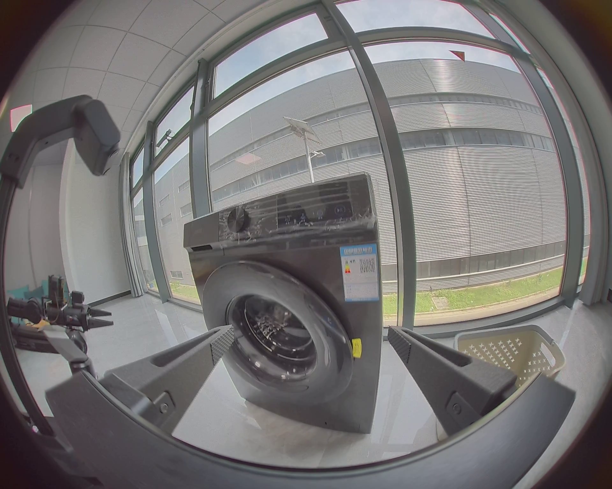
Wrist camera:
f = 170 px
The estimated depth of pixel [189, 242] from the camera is 46.9 centimeters.
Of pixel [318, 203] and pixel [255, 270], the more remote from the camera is pixel [255, 270].
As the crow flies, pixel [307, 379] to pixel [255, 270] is 35.1 centimeters.
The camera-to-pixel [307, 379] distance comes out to 39.8 centimeters.
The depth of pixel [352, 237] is 28.8 centimeters.
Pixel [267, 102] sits 101.1 centimeters from the camera.
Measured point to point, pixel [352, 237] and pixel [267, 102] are 135.4 centimeters apart.
